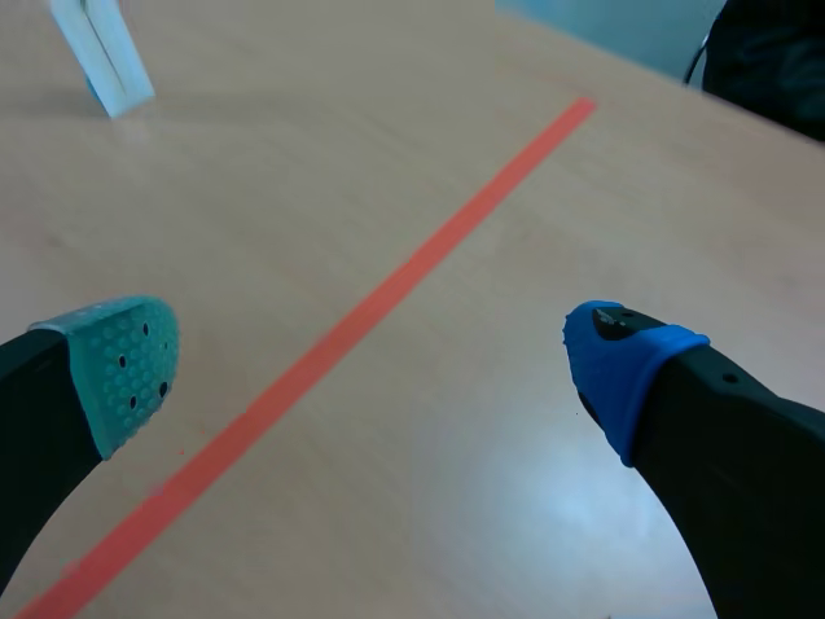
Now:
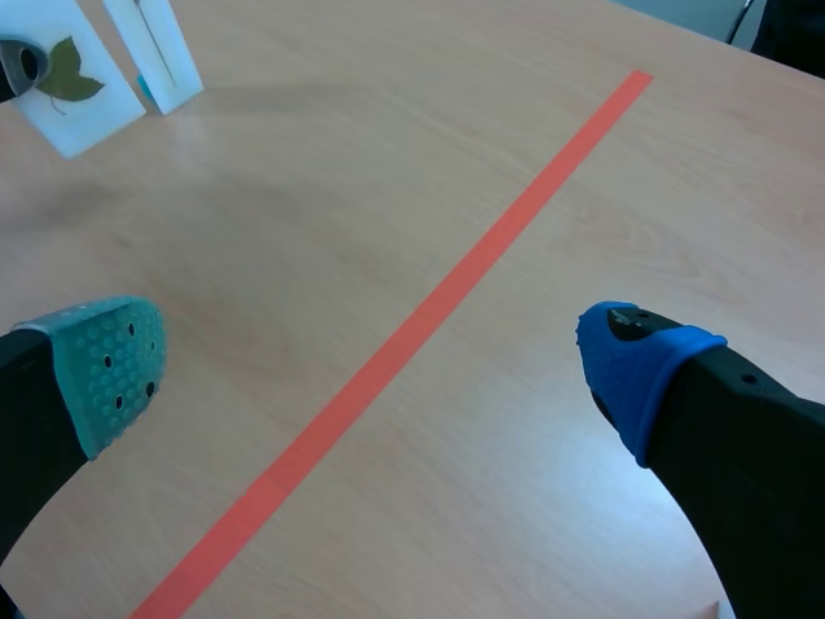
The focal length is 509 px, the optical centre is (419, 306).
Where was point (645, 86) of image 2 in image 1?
[589, 113]
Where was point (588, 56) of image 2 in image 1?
[537, 82]
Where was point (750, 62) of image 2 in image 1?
[693, 99]
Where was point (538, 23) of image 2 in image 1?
[491, 49]
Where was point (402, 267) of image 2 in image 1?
[333, 278]
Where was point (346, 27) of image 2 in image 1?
[303, 43]
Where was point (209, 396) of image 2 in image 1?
hidden
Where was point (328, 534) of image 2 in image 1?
[232, 541]
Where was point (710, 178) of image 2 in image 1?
[643, 204]
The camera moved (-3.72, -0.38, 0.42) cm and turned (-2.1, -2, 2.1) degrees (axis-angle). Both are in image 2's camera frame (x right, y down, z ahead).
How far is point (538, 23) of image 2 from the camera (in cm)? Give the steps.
Same point in image 1: (491, 49)
Lens distortion: small
Without the rotation = (491, 49) rotated by (2.1, 2, -2.1) degrees = (501, 21)
Shift in x = 501 - 538 = -37 px
Pixels from centre = 501 - 419 = 82 px
Depth = (focal length * move right - pixels from centre * move ahead) / shift = (509 * (-3.72) - 82 * 0.42) / (-37) = (-1893.48 - 34.44) / (-37) = -1927.92 / (-37) = 52.1 cm
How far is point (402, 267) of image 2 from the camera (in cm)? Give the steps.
Same point in image 1: (333, 278)
Lens distortion: small
Without the rotation = (333, 278) rotated by (2.1, 2, -2.1) degrees = (350, 262)
Shift in x = 350 - 402 = -52 px
Pixels from centre = 350 - 419 = -69 px
Depth = (focal length * move right - pixels from centre * move ahead) / shift = (509 * (-3.72) - (-69) * 0.42) / (-52) = (-1893.48 - (-28.98)) / (-52) = -1864.5 / (-52) = 35.9 cm
